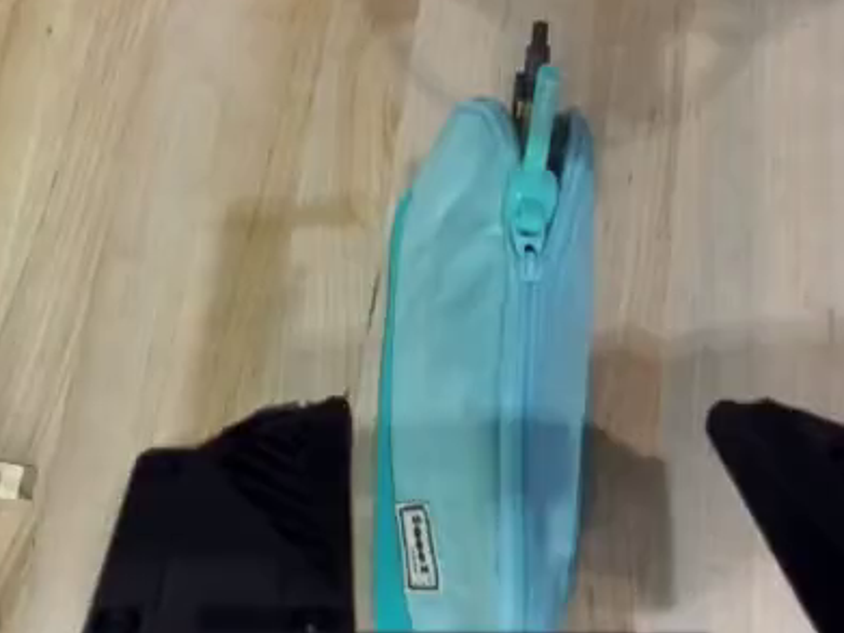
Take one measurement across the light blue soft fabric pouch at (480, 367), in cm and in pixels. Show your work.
Actual span ≈ 8.3 cm
Opposite edges: (384, 363), (589, 373)
Span in pixels = sqrt((589 - 384)^2 + (373 - 363)^2) = 205 px
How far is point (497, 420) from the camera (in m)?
0.27
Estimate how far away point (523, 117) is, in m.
0.31
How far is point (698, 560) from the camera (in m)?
0.34
